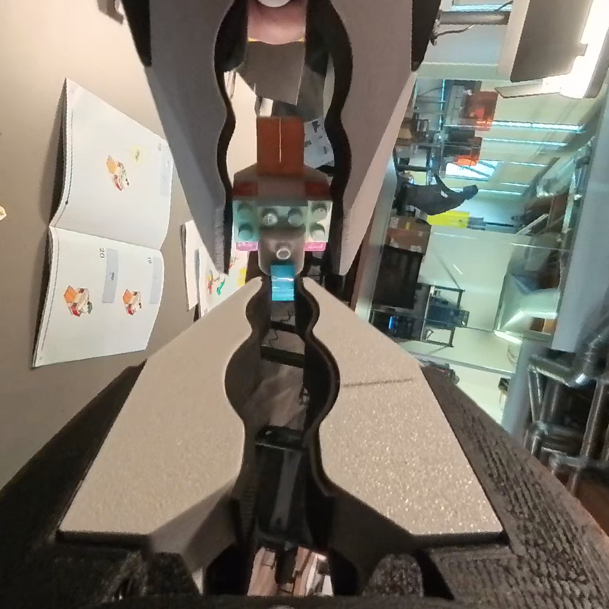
the point at column 601, row 499–the point at column 87, row 55 distance (centimetres) = 519.8
the point at column 39, row 532–the point at column 59, row 517 distance (centimetres) = 0.3
the point at column 144, row 83–the point at column 369, row 262 distance (centimetres) = 226.0
closer to camera (the point at column 87, row 55 vs the point at column 39, row 532) = point at column 39, row 532
extra camera distance the point at column 144, row 83 compared to the point at column 59, row 517 (centimetres) = 40.8
